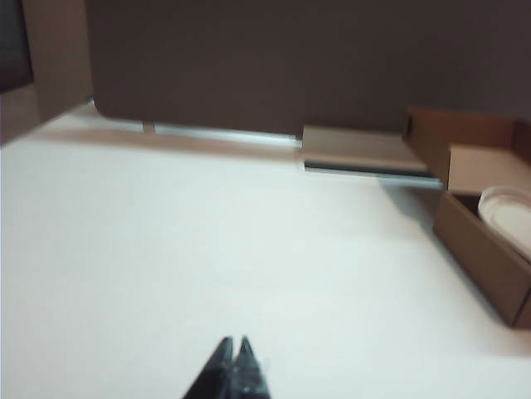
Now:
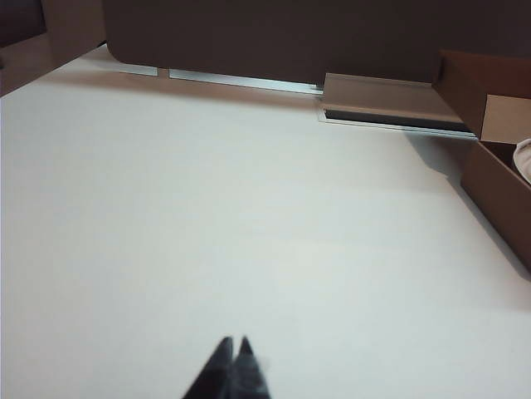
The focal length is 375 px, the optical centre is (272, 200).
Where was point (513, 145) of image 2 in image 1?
[478, 195]
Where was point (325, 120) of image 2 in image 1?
[305, 170]
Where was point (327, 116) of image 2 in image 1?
[306, 166]
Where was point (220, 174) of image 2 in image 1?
[207, 228]
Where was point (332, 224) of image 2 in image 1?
[315, 274]
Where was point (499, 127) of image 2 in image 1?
[463, 176]
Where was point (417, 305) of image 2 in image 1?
[398, 353]
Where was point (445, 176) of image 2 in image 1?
[418, 223]
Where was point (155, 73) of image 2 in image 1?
[141, 129]
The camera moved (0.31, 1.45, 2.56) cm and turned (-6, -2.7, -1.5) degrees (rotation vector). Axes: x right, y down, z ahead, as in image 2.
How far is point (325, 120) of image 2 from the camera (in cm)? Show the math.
Same point in image 1: (305, 170)
Lens distortion: small
Without the rotation = (305, 170) rotated by (6, 2.7, 1.5) degrees = (325, 131)
Disparity in y = 131 − 120 = 11 px
Pixels from centre = 131 − 200 = -69 px
Depth = (focal length × move down − pixels from centre × move ahead) ÷ disparity = (375 × 1.45 − (-69) × 2.56) ÷ 11 = (543.75 − (-176.64)) ÷ 11 = 720.39 ÷ 11 = 65.5 cm
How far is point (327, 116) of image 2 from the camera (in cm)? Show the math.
Same point in image 1: (306, 166)
Lens distortion: small
Without the rotation = (306, 166) rotated by (6, 2.7, 1.5) degrees = (326, 127)
Disparity in y = 127 − 116 = 11 px
Pixels from centre = 127 − 200 = -73 px
Depth = (focal length × move down − pixels from centre × move ahead) ÷ disparity = (375 × 1.45 − (-73) × 2.56) ÷ 11 = (543.75 − (-186.88)) ÷ 11 = 730.63 ÷ 11 = 66.4 cm
